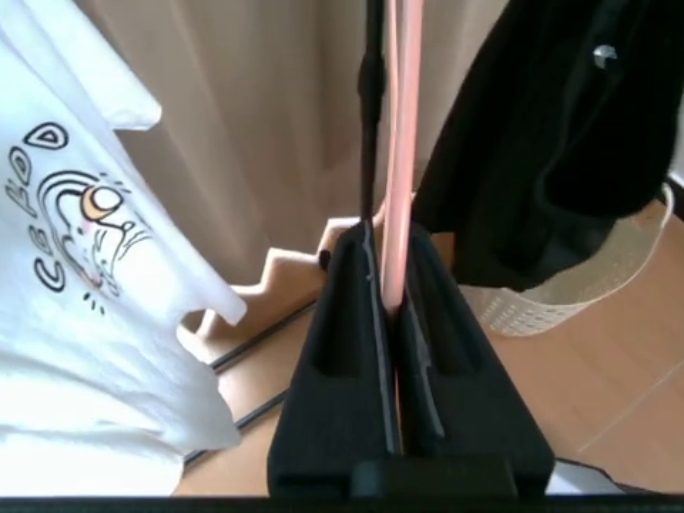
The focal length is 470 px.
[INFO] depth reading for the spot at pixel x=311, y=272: 129.5 centimeters
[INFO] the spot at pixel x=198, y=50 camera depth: 67.5 centimeters
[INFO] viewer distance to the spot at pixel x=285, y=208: 111.0 centimeters
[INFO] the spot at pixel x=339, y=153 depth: 104.2 centimeters
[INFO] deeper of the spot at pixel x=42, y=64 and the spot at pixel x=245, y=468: the spot at pixel x=245, y=468
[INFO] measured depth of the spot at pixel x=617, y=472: 106.4 centimeters
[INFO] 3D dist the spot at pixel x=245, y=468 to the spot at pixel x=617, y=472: 86.4 centimeters
